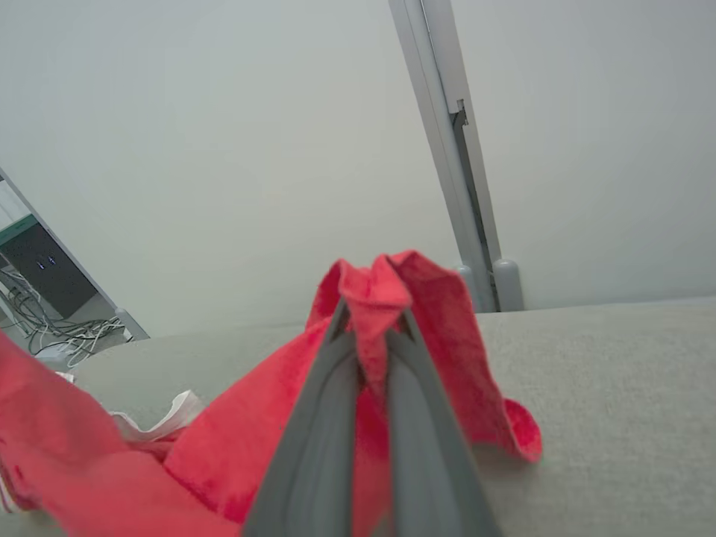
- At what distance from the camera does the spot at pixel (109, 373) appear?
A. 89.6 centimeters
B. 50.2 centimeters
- B. 50.2 centimeters
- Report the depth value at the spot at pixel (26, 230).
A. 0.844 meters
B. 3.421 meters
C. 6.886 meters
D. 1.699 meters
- D. 1.699 meters
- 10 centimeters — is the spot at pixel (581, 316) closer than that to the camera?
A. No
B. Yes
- A. No
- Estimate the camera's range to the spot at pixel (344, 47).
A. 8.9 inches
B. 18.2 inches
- B. 18.2 inches
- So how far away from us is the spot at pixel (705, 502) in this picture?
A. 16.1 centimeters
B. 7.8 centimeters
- A. 16.1 centimeters
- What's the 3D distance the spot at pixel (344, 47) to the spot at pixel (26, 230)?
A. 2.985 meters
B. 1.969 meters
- B. 1.969 meters
